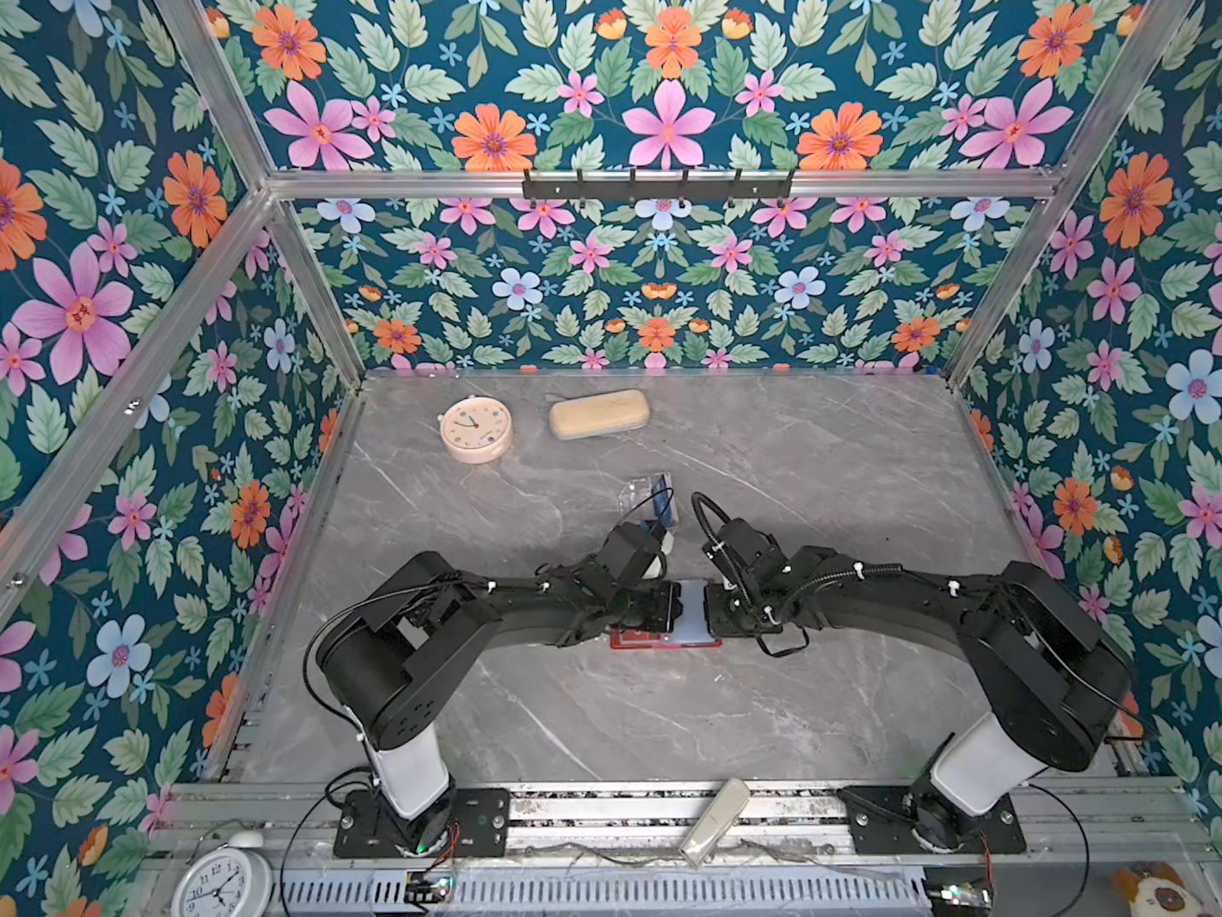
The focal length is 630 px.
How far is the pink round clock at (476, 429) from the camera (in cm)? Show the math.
Physical span ≈ 12.8 cm
Edge pixels: (440, 429), (512, 429)
Span in pixels = 512 - 440 = 72 px
Distance = focal length · physical span / span in pixels = 630 · 12.8 / 72 = 112.0 cm
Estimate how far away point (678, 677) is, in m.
0.871
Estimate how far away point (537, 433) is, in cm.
113.9
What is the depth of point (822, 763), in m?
0.806
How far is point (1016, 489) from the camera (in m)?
1.102
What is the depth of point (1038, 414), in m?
1.040
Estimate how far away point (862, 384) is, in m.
1.219
